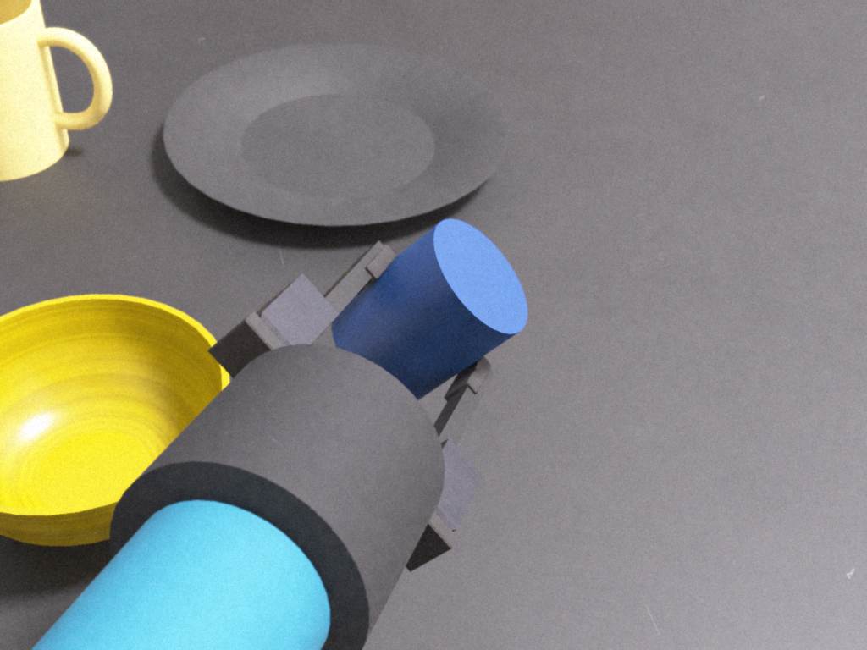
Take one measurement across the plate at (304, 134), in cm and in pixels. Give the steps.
Physical span ≈ 21.1 cm
Opposite edges: (163, 134), (508, 134)
Apparent span = 508 - 163 = 345 px
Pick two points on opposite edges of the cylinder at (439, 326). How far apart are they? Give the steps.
Physical span ≈ 4.5 cm
Opposite edges: (390, 264), (469, 364)
Apparent span = √((469 - 390)² + (364 - 264)²) = 127 px
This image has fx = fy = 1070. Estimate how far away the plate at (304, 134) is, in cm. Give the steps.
Distance from the camera = focal length × physical span / apparent span = 1070 × 21.1 / 345 = 65.4 cm
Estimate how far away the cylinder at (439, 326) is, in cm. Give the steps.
Distance from the camera = focal length × physical span / apparent span = 1070 × 4.5 / 127 = 37.9 cm
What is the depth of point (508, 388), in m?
0.526
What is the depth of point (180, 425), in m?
0.483
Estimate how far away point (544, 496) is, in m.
0.476
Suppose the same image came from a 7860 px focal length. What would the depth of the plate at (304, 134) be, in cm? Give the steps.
Distance from the camera = focal length × physical span / apparent span = 7860 × 21.1 / 345 = 480.7 cm
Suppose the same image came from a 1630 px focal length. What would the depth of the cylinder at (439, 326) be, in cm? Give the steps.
Distance from the camera = focal length × physical span / apparent span = 1630 × 4.5 / 127 = 57.8 cm
